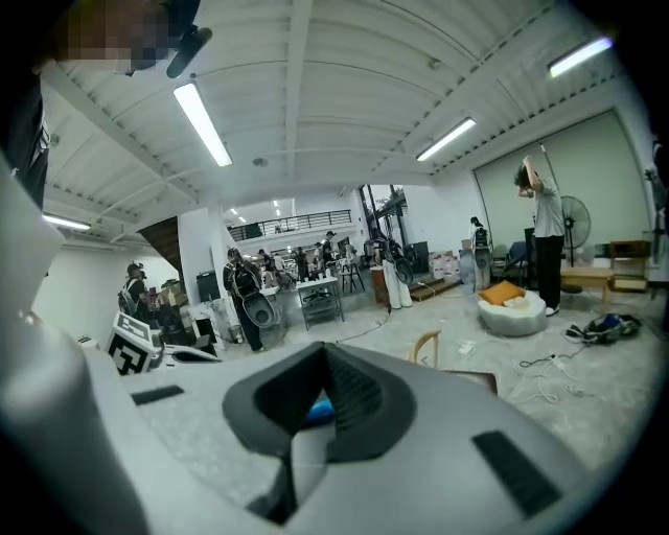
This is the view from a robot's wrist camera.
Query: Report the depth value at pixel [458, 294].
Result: 2.496 metres.
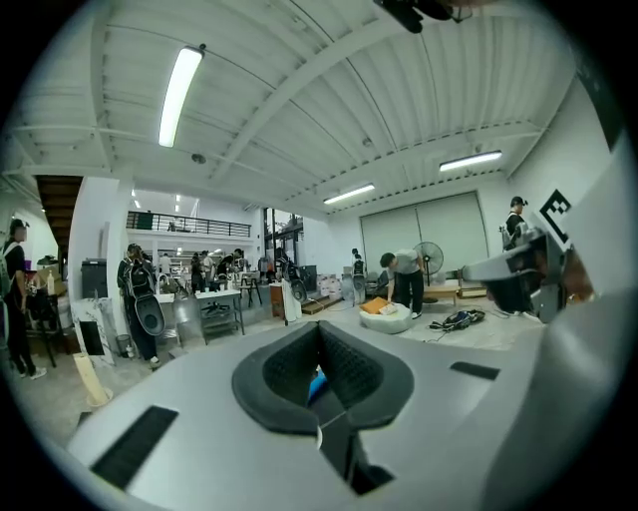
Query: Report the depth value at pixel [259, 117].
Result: 1.216 metres.
